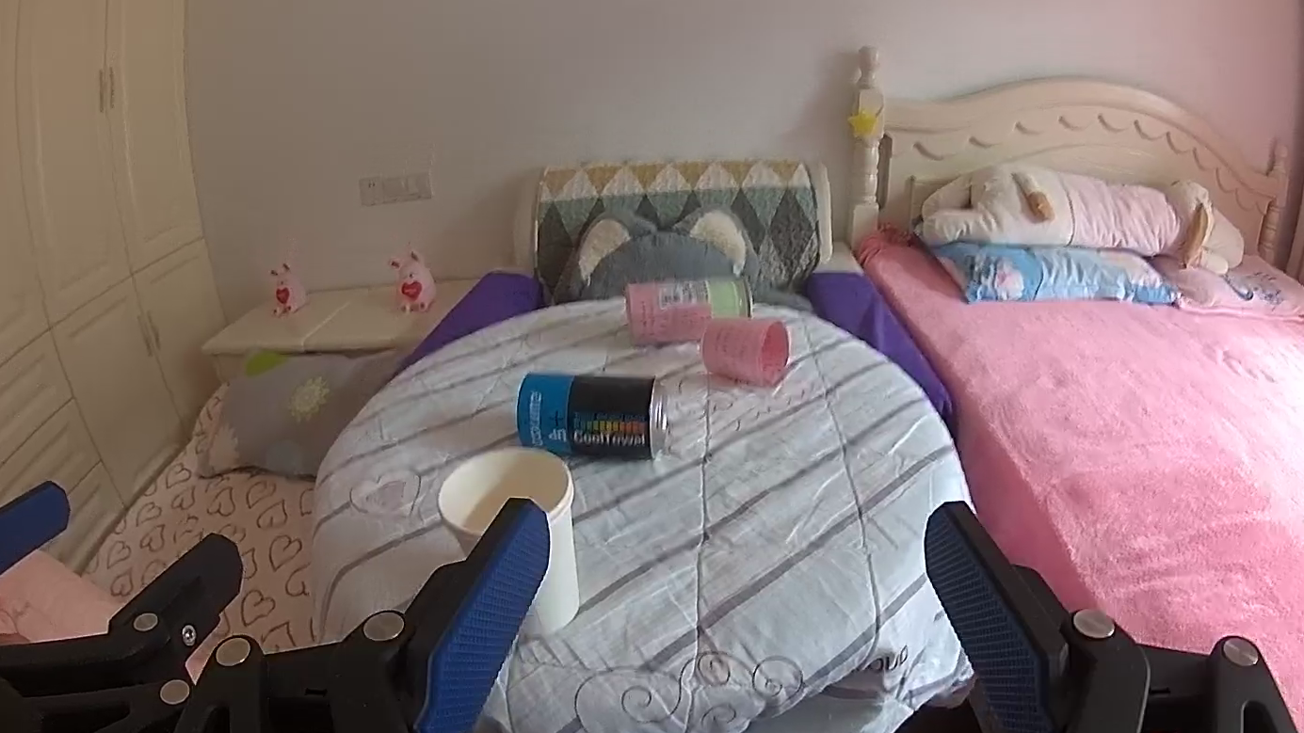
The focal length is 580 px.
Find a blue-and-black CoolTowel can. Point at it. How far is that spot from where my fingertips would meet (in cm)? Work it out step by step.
Where the fingertips would meet: pixel (738, 519), depth: about 12.9 cm
Blue-and-black CoolTowel can: pixel (569, 416), depth: about 43.0 cm
Ahead = object depth - fingertip depth = 43.0 - 12.9 = 30.1 cm
Right of the fingertips: about -12.7 cm
Down from the fingertips: about 0.7 cm
Straight-line distance = sqrt(ahead^2 + right^2 + down^2) = sqrt(30.1^2 + (-12.7)^2 + 0.7^2) = 32.7 cm
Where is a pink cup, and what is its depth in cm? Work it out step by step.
Pixel: (752, 352)
Edges: (701, 347), (789, 354)
Span in the image = sqrt((789 - 701)^2 + (354 - 347)^2) = 88 px
Actual span: about 8.7 cm
Distance = focal length * actual span / span in the image = 580 * 8.7 / 88 = 57.3 cm
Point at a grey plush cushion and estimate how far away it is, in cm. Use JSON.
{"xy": [286, 407], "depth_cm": 103.4}
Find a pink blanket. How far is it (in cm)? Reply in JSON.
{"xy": [1202, 479], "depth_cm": 60.0}
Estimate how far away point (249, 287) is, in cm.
152.2
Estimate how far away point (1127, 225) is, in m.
1.261
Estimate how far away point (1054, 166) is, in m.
1.401
